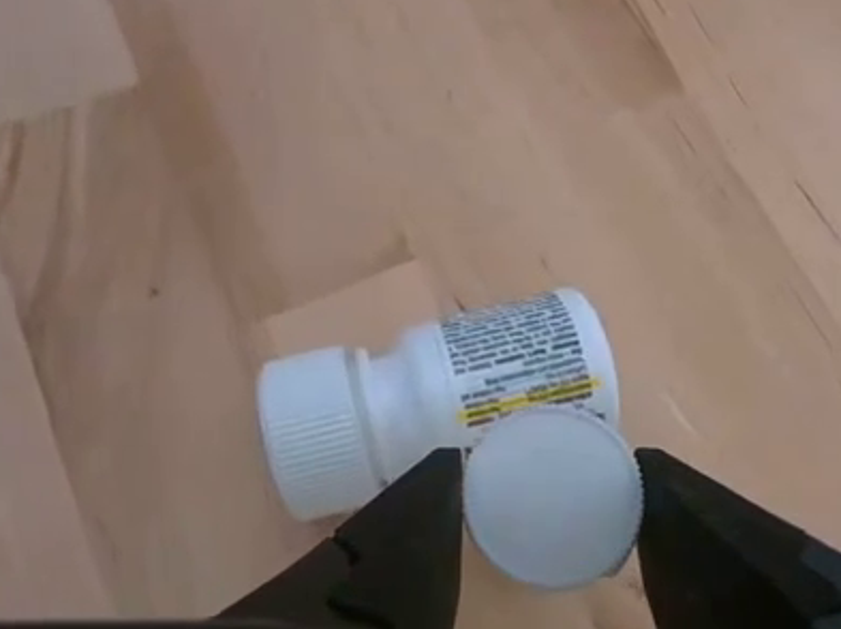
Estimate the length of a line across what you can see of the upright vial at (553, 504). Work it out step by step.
True size ≈ 2.5 cm
Edges: (553, 407), (553, 589)
Apparent size = 589 - 407 = 182 px
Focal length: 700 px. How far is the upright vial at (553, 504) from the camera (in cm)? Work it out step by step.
Distance = focal length · true size / apparent size = 700 · 2.5 / 182 = 9.6 cm
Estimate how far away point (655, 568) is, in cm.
9.4
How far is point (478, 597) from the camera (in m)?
0.151
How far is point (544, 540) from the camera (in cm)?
9.5
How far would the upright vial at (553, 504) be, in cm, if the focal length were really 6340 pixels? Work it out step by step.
Distance = focal length · true size / apparent size = 6340 · 2.5 / 182 = 87.1 cm
